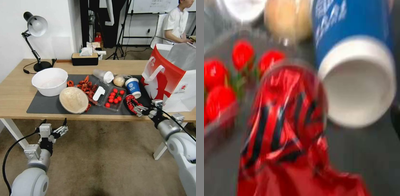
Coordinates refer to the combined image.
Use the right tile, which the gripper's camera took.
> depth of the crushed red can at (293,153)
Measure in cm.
It's roughly 14.3 cm from the lens.
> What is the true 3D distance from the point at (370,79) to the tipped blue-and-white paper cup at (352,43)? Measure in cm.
The distance is about 2.5 cm.
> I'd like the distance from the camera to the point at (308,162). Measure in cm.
Maybe 13.4 cm.
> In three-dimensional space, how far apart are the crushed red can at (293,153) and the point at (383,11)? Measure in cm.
I'd say 12.4 cm.
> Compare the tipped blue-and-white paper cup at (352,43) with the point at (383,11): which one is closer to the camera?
The tipped blue-and-white paper cup at (352,43), by the look of it.
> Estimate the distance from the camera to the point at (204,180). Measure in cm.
Around 17.4 cm.
